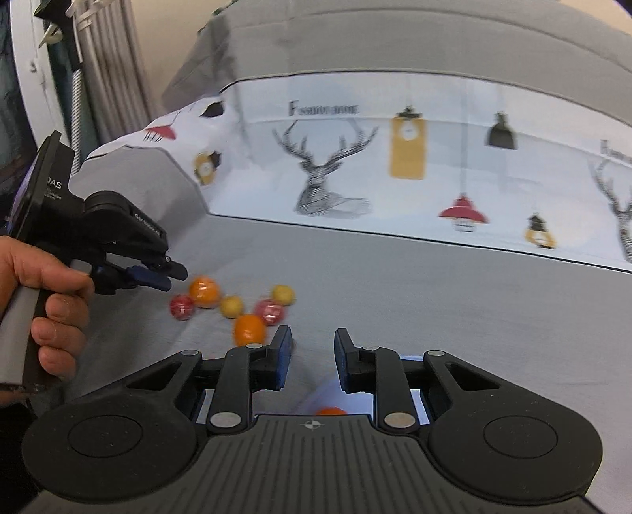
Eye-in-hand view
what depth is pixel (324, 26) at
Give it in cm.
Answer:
41.3 cm
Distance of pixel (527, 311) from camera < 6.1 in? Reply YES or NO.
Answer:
NO
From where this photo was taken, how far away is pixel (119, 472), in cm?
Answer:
3.4 cm
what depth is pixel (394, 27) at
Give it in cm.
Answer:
37.9 cm
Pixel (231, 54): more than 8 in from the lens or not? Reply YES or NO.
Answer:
YES
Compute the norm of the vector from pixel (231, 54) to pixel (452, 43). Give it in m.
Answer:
0.421 m
